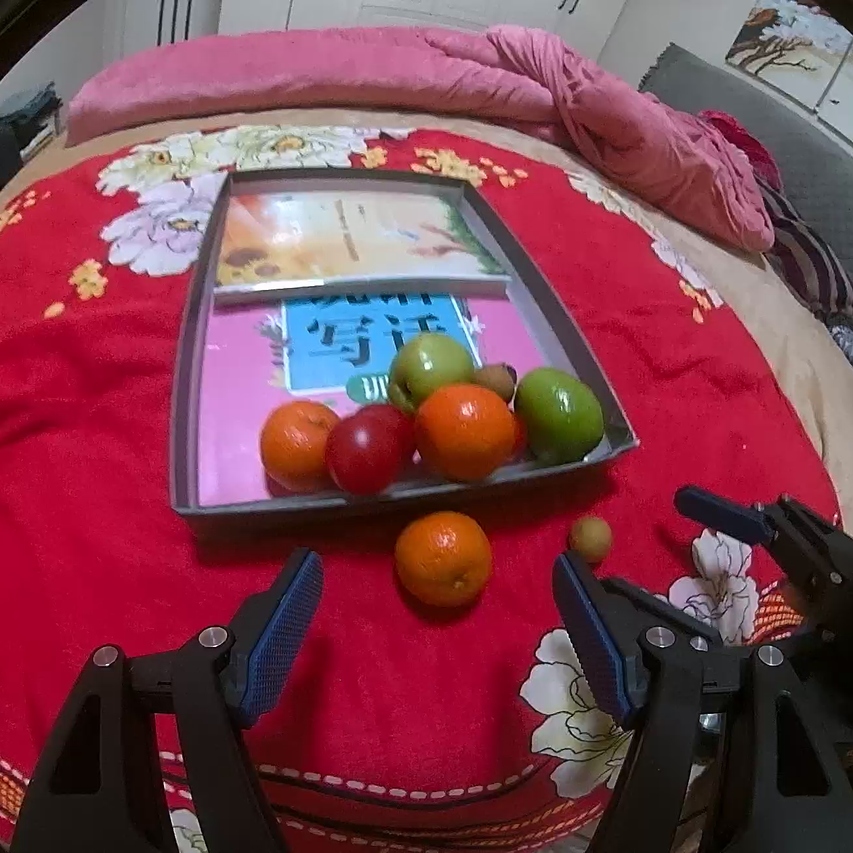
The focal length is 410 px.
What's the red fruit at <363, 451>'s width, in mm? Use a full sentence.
The real width of the red fruit at <363, 451> is roughly 29 millimetres.
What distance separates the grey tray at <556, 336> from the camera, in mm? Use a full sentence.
From the viewpoint of this photo, the grey tray at <556, 336> is 257 millimetres away.
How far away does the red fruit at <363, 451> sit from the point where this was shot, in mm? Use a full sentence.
Looking through the camera, the red fruit at <363, 451> is about 142 millimetres away.
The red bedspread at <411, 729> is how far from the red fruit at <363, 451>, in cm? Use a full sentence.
The red fruit at <363, 451> and the red bedspread at <411, 729> sit about 11.7 centimetres from each other.
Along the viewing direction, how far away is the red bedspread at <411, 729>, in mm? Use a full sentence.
The red bedspread at <411, 729> sits 140 millimetres from the camera.
